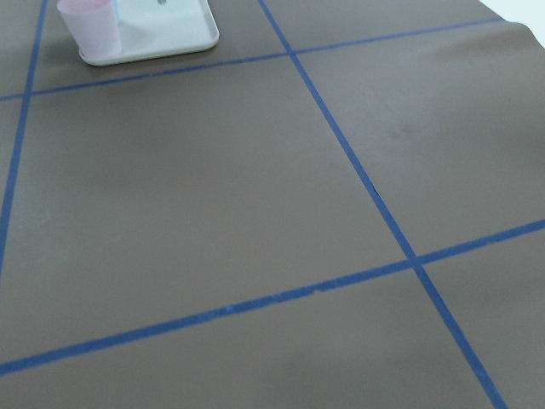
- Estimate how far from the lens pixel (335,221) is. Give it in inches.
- 16.5 in
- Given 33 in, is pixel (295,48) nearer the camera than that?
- Yes
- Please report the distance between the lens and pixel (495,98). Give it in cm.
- 55.6 cm
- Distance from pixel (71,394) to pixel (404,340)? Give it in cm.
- 27.5 cm
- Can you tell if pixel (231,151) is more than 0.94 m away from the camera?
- No
